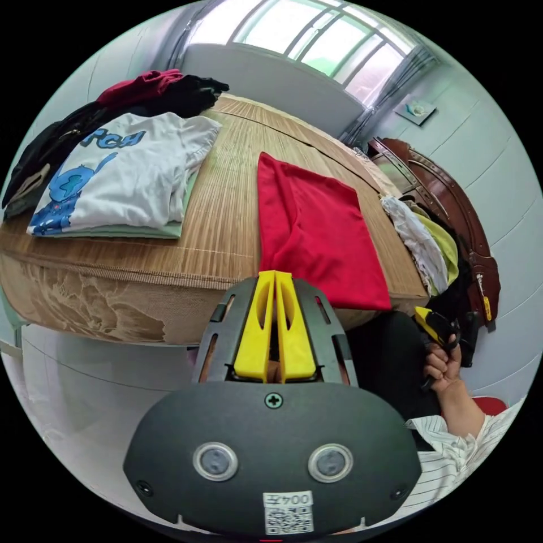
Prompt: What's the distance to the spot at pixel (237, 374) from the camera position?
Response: The depth is 0.061 meters.

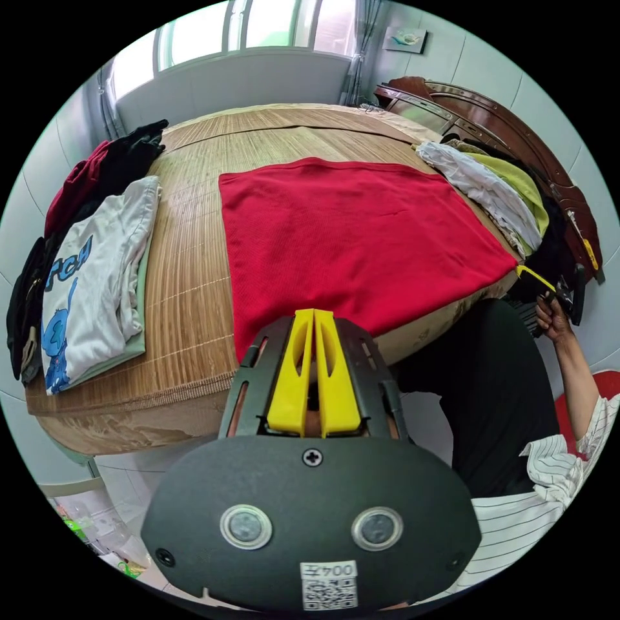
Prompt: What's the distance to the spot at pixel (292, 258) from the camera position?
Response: The depth is 0.204 meters.

